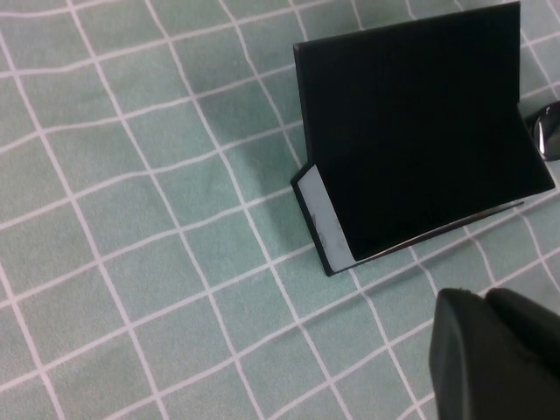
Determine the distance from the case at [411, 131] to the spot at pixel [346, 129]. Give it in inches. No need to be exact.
2 inches

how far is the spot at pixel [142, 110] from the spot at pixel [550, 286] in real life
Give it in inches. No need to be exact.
12 inches

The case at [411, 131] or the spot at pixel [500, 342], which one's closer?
the spot at pixel [500, 342]

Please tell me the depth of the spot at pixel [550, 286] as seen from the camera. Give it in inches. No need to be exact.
15 inches

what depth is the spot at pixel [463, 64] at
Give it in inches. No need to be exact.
13 inches

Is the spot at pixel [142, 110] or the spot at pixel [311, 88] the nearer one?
the spot at pixel [311, 88]

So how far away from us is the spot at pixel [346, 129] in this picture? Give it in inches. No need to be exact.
12 inches

